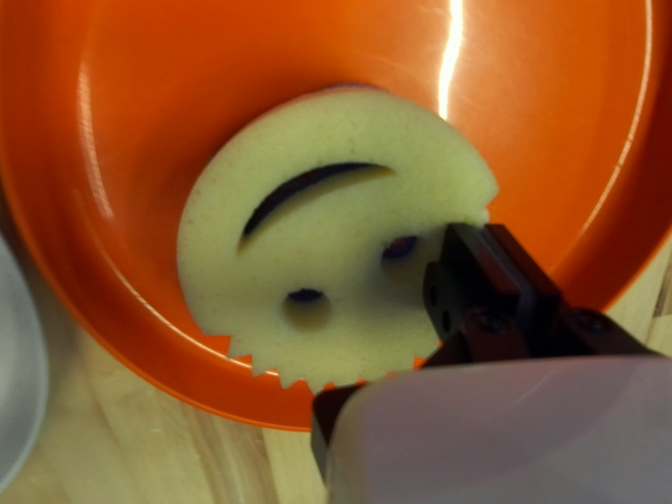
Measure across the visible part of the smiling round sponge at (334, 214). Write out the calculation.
Physical size ≈ 9.6 cm
Endpoints: (275, 368), (383, 91)
Size in pixels = √((383 - 275)² + (368 - 91)²) = 297 px
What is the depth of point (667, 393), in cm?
7.3
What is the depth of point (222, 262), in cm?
15.4
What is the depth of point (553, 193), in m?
0.209
